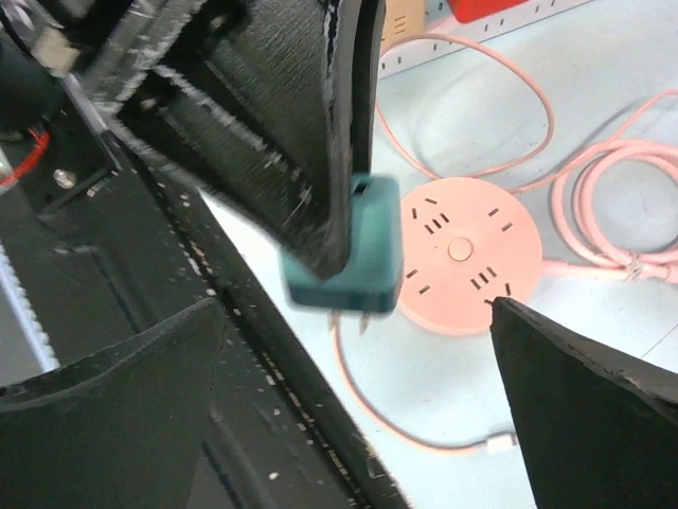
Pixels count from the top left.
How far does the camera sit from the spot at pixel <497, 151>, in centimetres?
I'd estimate 33cm.
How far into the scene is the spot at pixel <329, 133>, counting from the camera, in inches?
Looks like 5in.
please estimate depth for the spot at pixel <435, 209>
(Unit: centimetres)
The camera is 29cm from the spot at pixel <435, 209>.
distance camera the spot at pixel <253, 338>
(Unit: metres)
The depth is 0.32m.
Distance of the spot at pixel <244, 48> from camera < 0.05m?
No.
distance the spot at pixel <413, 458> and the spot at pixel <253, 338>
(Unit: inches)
It comes to 5in.
